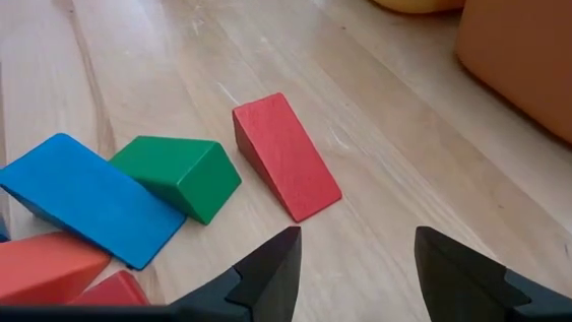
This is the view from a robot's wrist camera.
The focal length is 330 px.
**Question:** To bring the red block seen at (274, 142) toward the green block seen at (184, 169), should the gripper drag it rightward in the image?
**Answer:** no

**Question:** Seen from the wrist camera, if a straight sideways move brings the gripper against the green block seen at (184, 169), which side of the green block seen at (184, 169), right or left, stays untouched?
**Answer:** left

